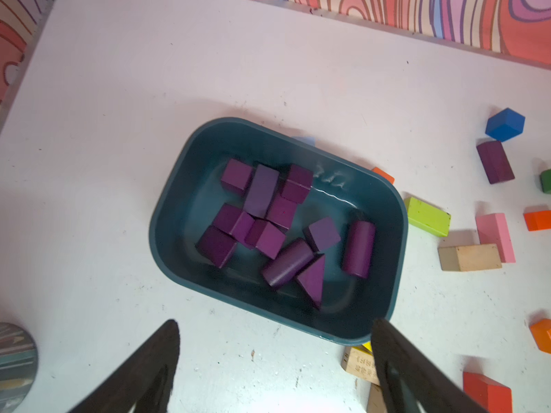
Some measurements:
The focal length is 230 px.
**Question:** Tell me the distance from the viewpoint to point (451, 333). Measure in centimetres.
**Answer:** ~29.2 centimetres

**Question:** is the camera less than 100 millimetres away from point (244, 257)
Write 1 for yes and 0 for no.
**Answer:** 0

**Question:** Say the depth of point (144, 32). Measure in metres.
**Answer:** ~0.322 metres

